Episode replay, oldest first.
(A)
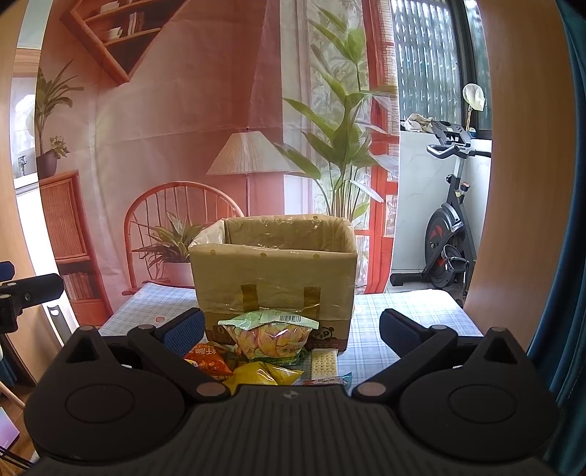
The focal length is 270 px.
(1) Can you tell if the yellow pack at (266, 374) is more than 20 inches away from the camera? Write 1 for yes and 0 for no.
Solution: 0
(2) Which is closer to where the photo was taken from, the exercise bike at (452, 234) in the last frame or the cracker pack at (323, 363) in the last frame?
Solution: The cracker pack
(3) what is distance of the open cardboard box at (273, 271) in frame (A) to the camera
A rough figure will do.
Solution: About 18 inches
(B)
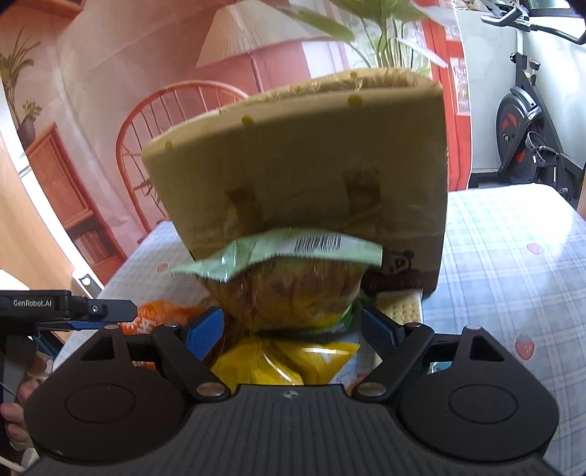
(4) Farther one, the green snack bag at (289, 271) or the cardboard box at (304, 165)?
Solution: The cardboard box
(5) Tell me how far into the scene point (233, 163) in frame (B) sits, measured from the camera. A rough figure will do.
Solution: About 9 inches
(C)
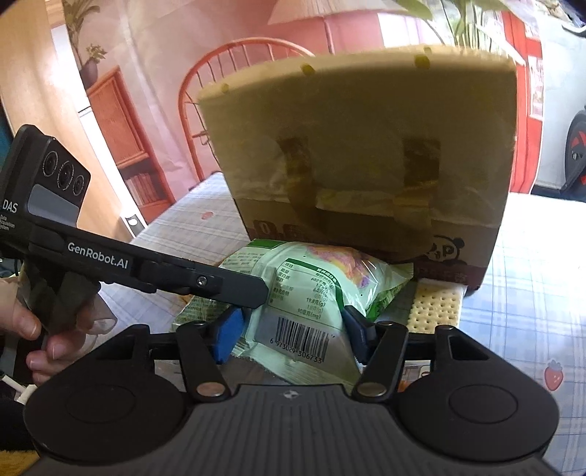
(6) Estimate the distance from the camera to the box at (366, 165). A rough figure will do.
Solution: About 8 inches
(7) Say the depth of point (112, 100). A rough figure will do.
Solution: About 23 inches
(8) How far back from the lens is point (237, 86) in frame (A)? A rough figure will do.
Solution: About 26 inches
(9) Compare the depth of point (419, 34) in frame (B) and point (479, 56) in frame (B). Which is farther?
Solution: Point (479, 56) in frame (B)
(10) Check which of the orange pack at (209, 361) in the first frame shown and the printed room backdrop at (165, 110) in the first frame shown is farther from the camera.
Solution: The printed room backdrop
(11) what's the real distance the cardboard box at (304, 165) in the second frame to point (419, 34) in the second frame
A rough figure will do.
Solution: About 20 inches
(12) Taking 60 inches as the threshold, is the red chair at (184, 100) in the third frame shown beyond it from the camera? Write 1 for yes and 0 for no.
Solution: 0
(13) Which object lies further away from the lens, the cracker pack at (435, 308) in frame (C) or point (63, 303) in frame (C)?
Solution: The cracker pack at (435, 308) in frame (C)
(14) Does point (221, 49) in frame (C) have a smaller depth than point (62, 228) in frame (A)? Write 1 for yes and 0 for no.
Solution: 1
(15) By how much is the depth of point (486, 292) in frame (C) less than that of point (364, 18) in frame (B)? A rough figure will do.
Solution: 7 inches
